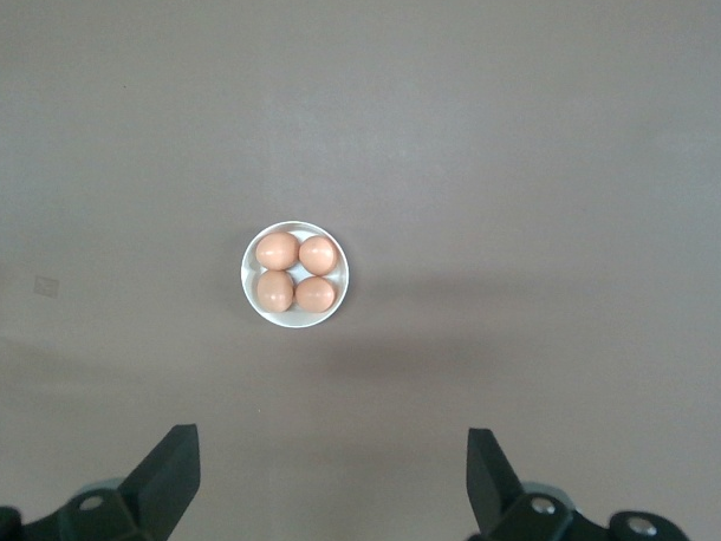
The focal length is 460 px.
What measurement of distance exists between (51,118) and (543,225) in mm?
588

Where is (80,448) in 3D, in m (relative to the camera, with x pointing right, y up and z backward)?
(-0.364, -0.232, -0.595)

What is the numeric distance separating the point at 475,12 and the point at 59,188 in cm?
52.3

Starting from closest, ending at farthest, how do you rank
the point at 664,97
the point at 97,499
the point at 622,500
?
the point at 97,499, the point at 664,97, the point at 622,500

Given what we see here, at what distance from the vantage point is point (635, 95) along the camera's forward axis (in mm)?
508

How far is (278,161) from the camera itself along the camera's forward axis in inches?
20.98

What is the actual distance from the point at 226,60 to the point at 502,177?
34.3cm

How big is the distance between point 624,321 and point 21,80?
764 millimetres

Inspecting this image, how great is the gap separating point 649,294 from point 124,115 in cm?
65.5

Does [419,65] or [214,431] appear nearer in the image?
[419,65]

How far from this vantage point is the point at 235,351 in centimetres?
56.8

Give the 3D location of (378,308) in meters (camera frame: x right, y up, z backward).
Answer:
(0.022, -0.046, -0.554)

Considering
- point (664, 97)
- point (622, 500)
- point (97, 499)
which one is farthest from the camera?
point (622, 500)

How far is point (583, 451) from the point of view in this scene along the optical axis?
1.875 feet

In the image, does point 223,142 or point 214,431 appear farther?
point 214,431

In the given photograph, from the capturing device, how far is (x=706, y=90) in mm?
504

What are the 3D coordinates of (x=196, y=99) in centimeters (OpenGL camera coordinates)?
(-18.8, 19.6, -52.6)

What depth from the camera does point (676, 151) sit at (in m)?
0.515

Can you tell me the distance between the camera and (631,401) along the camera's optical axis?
56.0 cm

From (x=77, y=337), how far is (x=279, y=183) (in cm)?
32.1

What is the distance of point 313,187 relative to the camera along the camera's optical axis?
53.6 centimetres

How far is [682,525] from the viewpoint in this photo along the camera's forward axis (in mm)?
581
